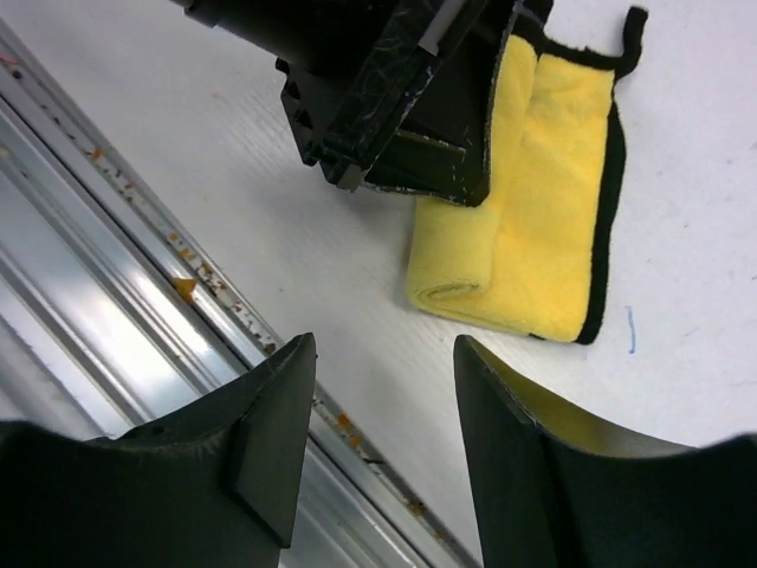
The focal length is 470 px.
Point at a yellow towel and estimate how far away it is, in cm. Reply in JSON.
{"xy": [516, 263], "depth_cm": 21.7}
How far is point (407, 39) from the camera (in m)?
0.117
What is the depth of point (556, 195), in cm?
22.5
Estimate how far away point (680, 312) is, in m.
0.238
